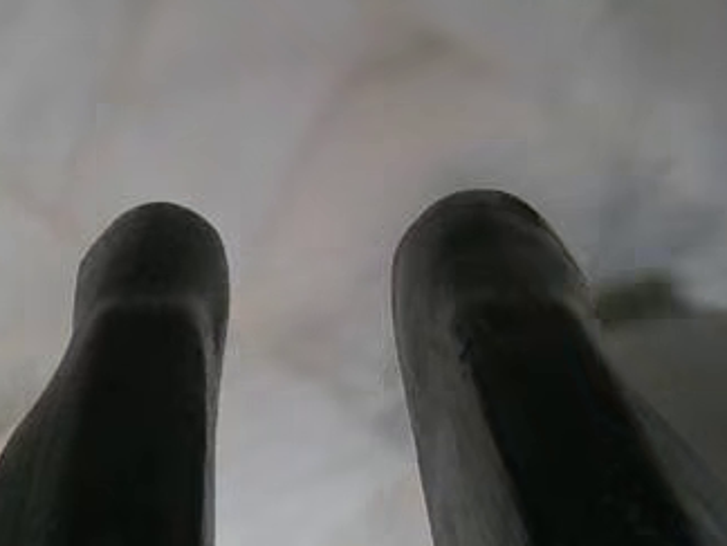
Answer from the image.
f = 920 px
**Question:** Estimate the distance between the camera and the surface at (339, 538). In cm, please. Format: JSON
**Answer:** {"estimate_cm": 60.2}

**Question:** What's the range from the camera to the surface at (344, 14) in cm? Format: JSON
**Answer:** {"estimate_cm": 56.3}

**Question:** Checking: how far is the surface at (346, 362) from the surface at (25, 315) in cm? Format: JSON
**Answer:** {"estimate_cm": 21.3}

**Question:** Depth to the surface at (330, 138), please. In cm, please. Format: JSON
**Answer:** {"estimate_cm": 57.2}

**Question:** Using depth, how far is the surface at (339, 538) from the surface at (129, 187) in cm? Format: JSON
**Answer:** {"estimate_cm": 26.1}

